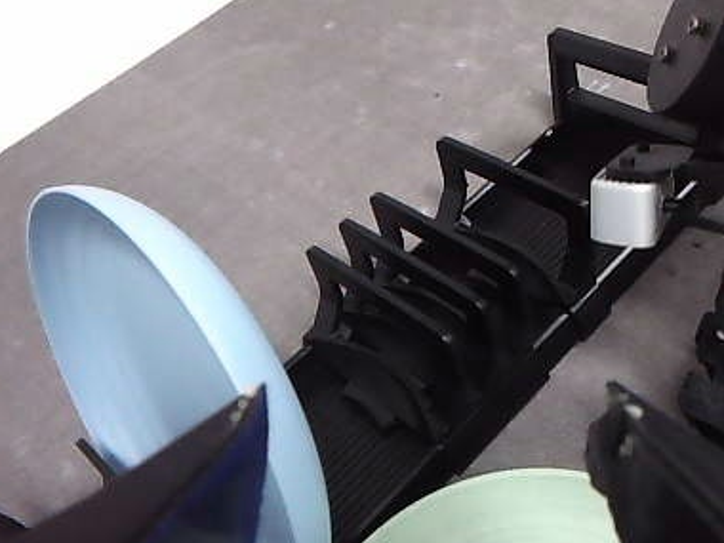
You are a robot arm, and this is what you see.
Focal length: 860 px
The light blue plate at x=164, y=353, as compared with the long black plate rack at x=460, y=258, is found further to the left in the image.
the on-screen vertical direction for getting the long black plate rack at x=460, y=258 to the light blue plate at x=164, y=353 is down
